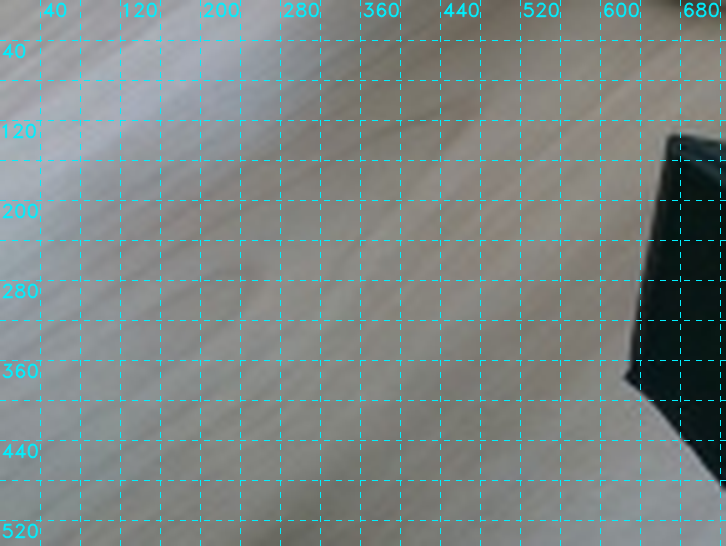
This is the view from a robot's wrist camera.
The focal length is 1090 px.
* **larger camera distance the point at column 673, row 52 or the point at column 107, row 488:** the point at column 673, row 52
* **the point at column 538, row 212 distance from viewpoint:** 18.1 centimetres
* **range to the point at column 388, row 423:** 16.1 centimetres
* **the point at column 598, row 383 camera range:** 16.9 centimetres
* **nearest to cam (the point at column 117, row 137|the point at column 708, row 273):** the point at column 708, row 273
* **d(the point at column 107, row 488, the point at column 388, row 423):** 4.1 centimetres
